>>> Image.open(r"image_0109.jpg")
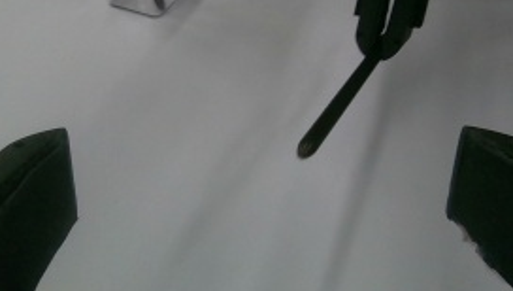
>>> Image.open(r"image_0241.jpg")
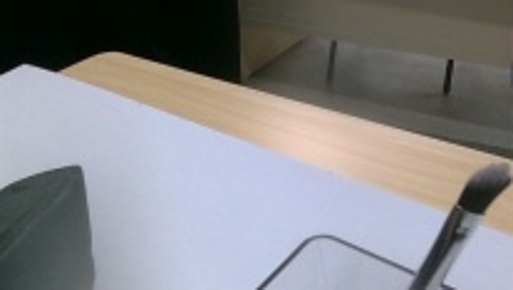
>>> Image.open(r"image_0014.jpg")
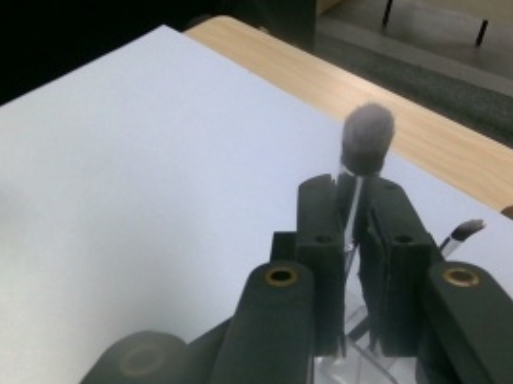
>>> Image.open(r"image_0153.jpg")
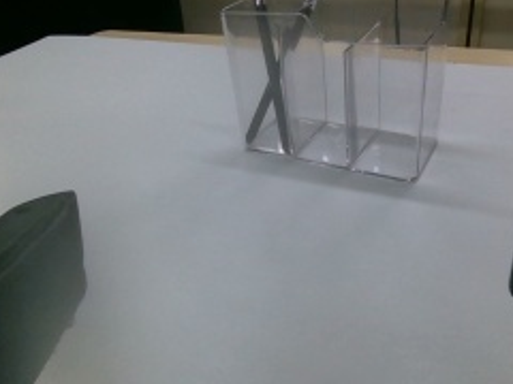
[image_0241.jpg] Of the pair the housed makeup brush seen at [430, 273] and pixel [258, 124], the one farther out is pixel [258, 124].
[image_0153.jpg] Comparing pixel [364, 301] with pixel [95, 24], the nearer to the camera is pixel [364, 301].
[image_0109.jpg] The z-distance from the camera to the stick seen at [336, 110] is 17.7 centimeters.
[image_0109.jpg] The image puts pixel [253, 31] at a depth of 33.8 centimeters.
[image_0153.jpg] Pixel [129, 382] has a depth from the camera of 19.7 centimeters.
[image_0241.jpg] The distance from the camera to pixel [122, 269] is 31.6 centimeters.
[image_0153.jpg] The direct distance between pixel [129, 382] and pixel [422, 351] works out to 12.2 centimeters.
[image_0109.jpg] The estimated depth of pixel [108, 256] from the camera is 22.1 centimeters.
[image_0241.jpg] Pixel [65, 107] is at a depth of 49.9 centimeters.
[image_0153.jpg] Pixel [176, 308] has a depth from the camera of 22.7 centimeters.
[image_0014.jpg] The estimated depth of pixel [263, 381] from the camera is 5.1 centimeters.
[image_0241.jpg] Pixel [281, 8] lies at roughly 170.1 centimeters from the camera.
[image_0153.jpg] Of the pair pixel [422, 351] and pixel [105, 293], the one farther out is pixel [105, 293].
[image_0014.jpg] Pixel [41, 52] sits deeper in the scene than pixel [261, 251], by 56.1 centimeters.
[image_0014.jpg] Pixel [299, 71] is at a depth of 54.7 centimeters.
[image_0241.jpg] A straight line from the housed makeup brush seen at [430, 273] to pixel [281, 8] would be 162.2 centimeters long.
